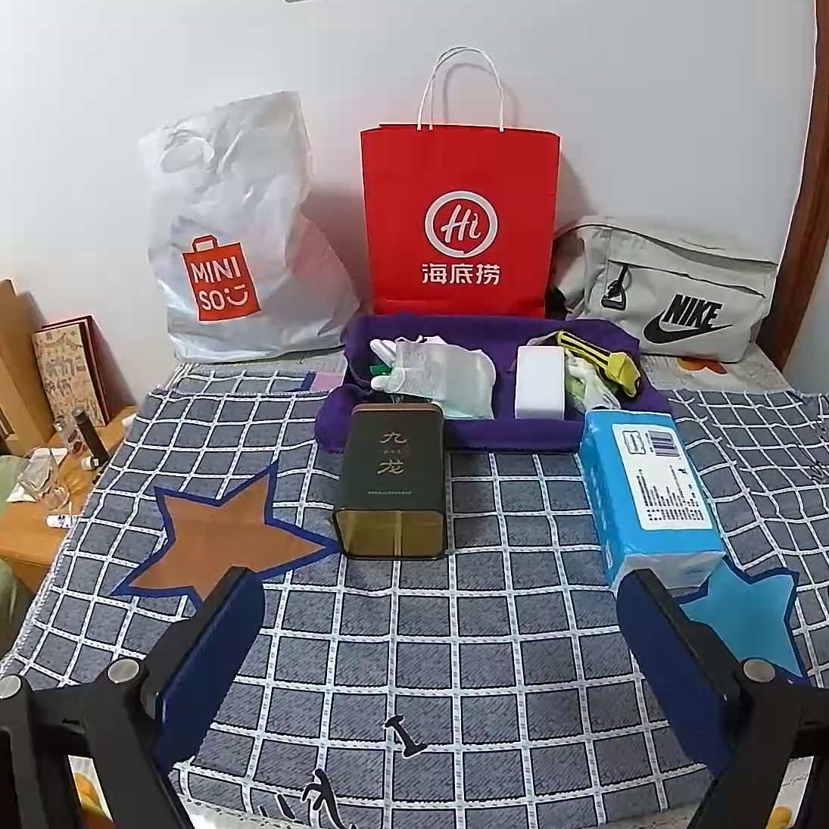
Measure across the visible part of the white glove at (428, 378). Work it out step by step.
True size ~ 13.1 cm
Opposite edges: (374, 378), (495, 378)
Size in the image = 495 - 374 = 121 px
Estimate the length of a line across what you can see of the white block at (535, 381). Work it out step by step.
True size ~ 5.0 cm
Opposite edges: (516, 381), (564, 383)
Size in the image = sqrt((564 - 516)**2 + (383 - 381)**2) = 48 px
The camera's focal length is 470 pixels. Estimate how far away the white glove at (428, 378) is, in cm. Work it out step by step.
Depth = focal length * true size / size in the image = 470 * 13.1 / 121 = 50.9 cm
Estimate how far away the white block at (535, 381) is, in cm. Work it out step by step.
Depth = focal length * true size / size in the image = 470 * 5.0 / 48 = 49.0 cm
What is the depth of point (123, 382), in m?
0.764
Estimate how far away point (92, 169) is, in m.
0.488
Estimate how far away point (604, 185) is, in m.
0.577
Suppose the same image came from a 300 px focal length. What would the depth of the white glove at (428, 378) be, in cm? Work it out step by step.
Depth = focal length * true size / size in the image = 300 * 13.1 / 121 = 32.5 cm
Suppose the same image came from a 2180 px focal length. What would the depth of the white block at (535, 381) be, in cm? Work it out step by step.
Depth = focal length * true size / size in the image = 2180 * 5.0 / 48 = 227.1 cm
